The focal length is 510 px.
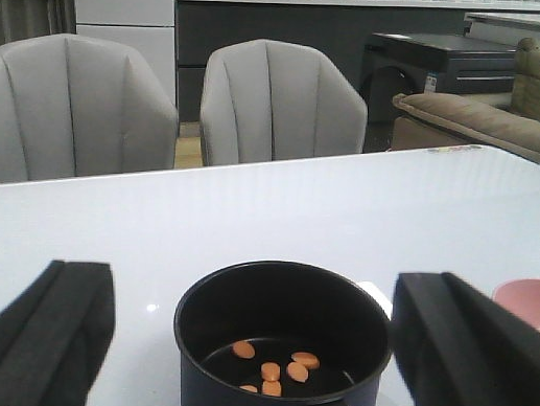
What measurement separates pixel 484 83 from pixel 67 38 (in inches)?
61.70

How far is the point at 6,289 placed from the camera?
0.564m

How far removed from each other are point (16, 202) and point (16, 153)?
487 millimetres

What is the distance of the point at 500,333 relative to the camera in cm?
8.1

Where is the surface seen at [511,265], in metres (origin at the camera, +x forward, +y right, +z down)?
(0.684, 0.313, 0.080)

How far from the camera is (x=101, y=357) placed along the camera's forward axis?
94mm

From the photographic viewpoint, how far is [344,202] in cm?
83.0

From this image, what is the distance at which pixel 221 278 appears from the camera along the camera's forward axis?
0.461 meters

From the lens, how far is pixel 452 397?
7.9 cm

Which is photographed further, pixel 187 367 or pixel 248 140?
pixel 248 140

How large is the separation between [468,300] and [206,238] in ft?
2.024

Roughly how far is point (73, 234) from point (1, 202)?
15.9 centimetres

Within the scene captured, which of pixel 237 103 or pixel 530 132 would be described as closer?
pixel 237 103

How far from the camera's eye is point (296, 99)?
4.640 ft

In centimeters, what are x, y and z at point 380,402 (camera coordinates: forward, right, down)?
(44.6, 9.3, 16.7)

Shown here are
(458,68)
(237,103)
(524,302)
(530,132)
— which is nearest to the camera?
(524,302)

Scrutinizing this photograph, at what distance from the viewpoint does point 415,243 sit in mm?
721

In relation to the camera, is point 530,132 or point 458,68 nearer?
point 530,132

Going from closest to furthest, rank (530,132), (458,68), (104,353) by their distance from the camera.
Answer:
1. (104,353)
2. (530,132)
3. (458,68)

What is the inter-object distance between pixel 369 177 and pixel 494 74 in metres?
1.392

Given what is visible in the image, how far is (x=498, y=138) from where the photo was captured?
155.9 centimetres

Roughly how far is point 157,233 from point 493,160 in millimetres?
724

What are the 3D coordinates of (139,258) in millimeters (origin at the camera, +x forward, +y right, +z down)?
(637, -162, 69)
